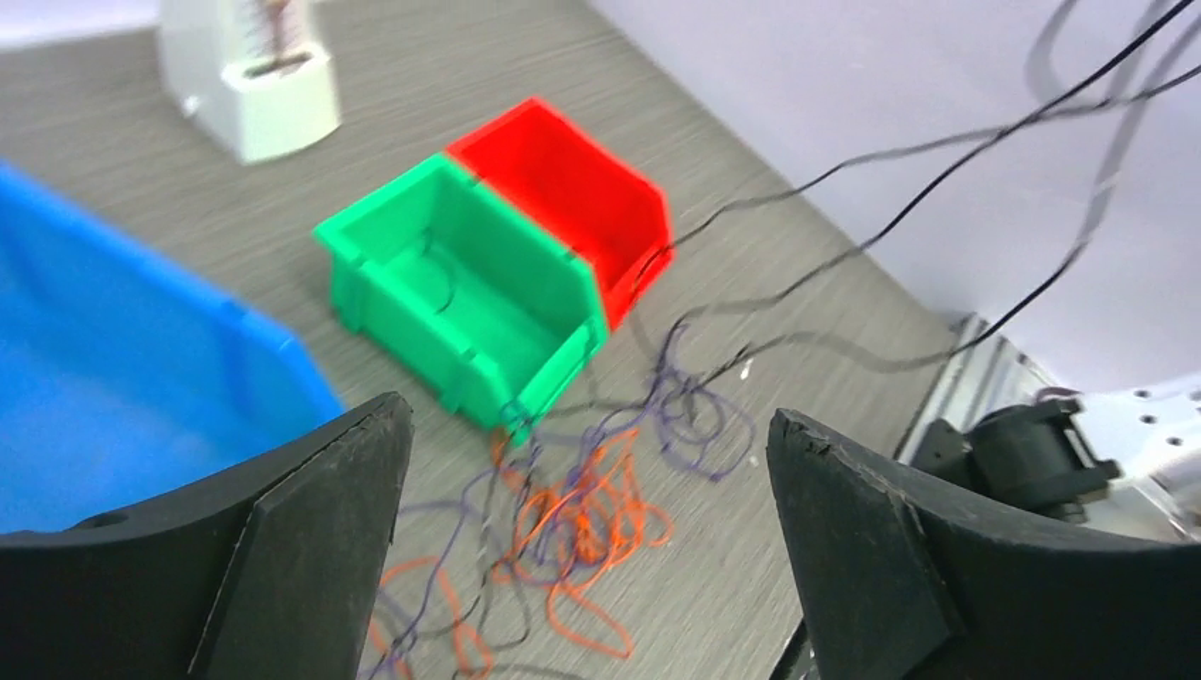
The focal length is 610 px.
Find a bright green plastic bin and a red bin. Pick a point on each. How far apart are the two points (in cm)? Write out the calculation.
Bright green plastic bin: at (460, 286), depth ≈ 48.2 cm
Red bin: at (585, 197), depth ≈ 54.4 cm
Gap in the image plane ≈ 12.9 cm
Depth gap = 54.4 − 48.2 = 6.2 cm
Distance = √(gap in the image plane² + depth gap²) = √(12.9² + 6.2²) = 14.3 cm
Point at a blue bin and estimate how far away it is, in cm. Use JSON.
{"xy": [160, 383], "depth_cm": 36.3}
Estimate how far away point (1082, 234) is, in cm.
62.6
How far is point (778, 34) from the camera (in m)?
0.713
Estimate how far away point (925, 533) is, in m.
0.077
